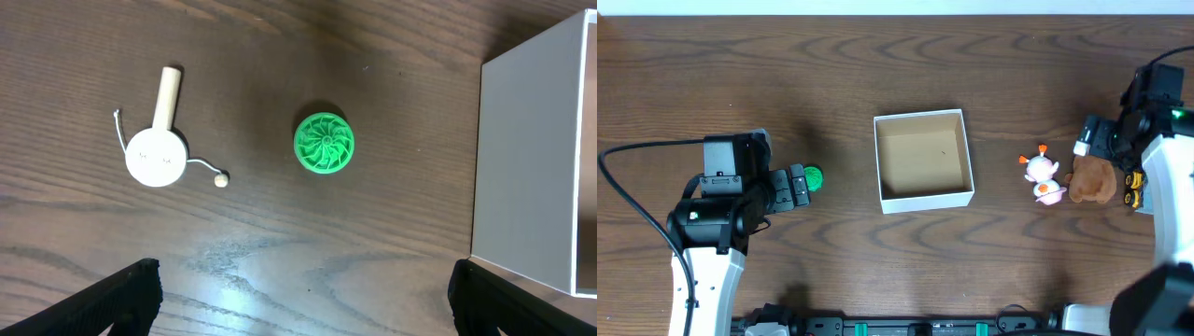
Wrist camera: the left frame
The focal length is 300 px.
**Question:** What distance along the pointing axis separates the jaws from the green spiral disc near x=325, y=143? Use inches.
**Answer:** 6.5 in

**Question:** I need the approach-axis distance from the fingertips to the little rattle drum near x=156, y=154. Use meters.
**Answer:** 0.166 m

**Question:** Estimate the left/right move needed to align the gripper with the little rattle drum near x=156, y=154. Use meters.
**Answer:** 0.123 m left

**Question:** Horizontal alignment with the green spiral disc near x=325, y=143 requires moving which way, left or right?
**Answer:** right

